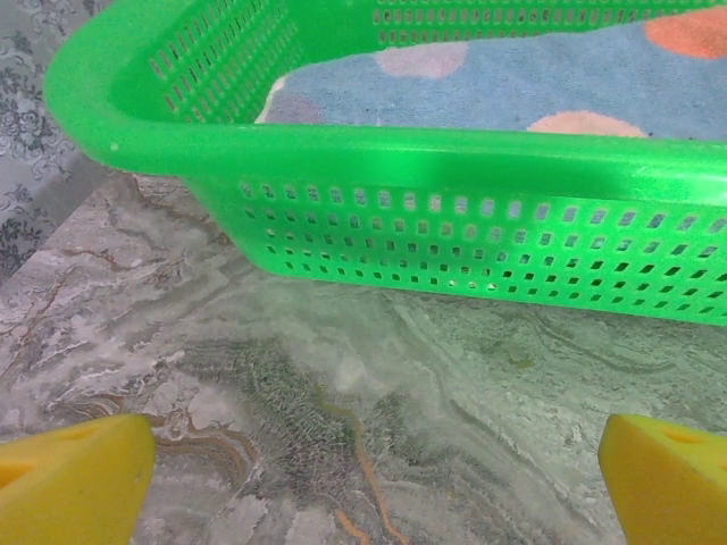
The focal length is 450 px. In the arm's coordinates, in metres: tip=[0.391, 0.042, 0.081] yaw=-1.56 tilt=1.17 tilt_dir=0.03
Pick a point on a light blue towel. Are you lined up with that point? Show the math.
Light blue towel: at (607, 80)
Going straight down, the gripper lands at: (387, 515)
Gap right in the image ≈ 0.104 m
Gap up in the image ≈ 0.159 m
Image right, in the arm's axes = (cos(yaw), sin(yaw)) = (cos(-1.56), sin(-1.56)) = (0.011, -1.000)
Image up, in the arm's axes = (-sin(yaw), cos(yaw)) = (1.000, 0.011)
Move = gap right × image right + gap up × image up = 0.104 × (0.011, -1.000) + 0.159 × (1.000, 0.011) = (0.160, -0.102) m
Goal = tip + move = (0.391, 0.042) + (0.160, -0.102) = (0.551, -0.060) m
Distance to move = √(0.160² + (-0.102)²) = 0.190 m
Lined up (within 0.02 m)? 0.190 ≥ 0.02, so no
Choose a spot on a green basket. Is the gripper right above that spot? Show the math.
Green basket: at (582, 221)
Going straight down, the gripper lands at: (387, 515)
Gap right in the image ≈ 0.060 m
Gap up in the image ≈ 0.059 m
Image right, in the arm's axes = (cos(yaw), sin(yaw)) = (cos(-1.56), sin(-1.56)) = (0.011, -1.000)
Image up, in the arm's axes = (-sin(yaw), cos(yaw)) = (1.000, 0.011)
Move = gap right × image right + gap up × image up = 0.060 × (0.011, -1.000) + 0.059 × (1.000, 0.011) = (0.060, -0.059) m
Goal = tip + move = (0.391, 0.042) + (0.060, -0.059) = (0.451, -0.017) m
Distance to move = √(0.060² + (-0.059)²) = 0.084 m
Lined up (within 0.02 m)? 0.084 ≥ 0.02, so no
